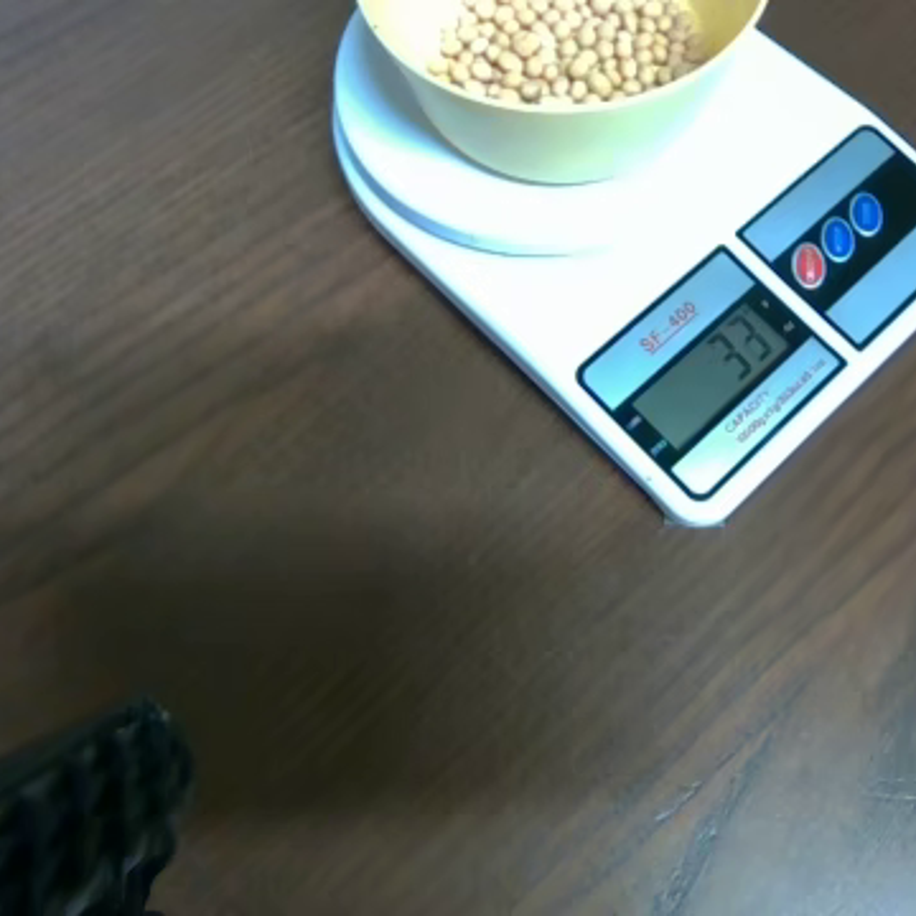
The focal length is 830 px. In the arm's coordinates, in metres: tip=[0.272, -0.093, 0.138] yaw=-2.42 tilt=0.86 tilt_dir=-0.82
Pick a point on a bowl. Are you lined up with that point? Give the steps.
Bowl: pixel (568, 143)
Going straight down, the gripper lands at: (590, 784)
Gap right in the image: about -0.005 m
Gap up in the image: about 0.163 m
Image right, in the arm's axes = (cos(yaw), sin(yaw)) = (cos(-2.42), sin(-2.42)) = (-0.751, -0.661)
Image up, in the arm's axes = (-sin(yaw), cos(yaw)) = (0.661, -0.751)
Move = gap right * image right + gap up * image up = -0.005 * (-0.751, -0.661) + 0.163 * (0.661, -0.751) = (0.111, -0.119) m
New position = tip + move = (0.272, -0.093) + (0.111, -0.119) = (0.383, -0.212) m
Length of the move = sqrt(0.111^2 + (-0.119)^2) = 0.163 m
Lined up (within 0.02 m)? 0.163 >= 0.02, so no
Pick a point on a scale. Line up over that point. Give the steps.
Scale: pixel (700, 291)
Going straight down, the gripper lands at: (590, 784)
Gap right in the image: about 0.035 m
Gap up in the image: about 0.145 m
Image right, in the arm's axes = (cos(yaw), sin(yaw)) = (cos(-2.42), sin(-2.42)) = (-0.751, -0.661)
Image up, in the arm's axes = (-sin(yaw), cos(yaw)) = (0.661, -0.751)
Move = gap right * image right + gap up * image up = 0.035 * (-0.751, -0.661) + 0.145 * (0.661, -0.751) = (0.070, -0.132) m
New position = tip + move = (0.272, -0.093) + (0.070, -0.132) = (0.342, -0.225) m
Length of the move = sqrt(0.070^2 + (-0.132)^2) = 0.149 m
Lined up already (within 0.02 m)? 0.149 >= 0.02, so no
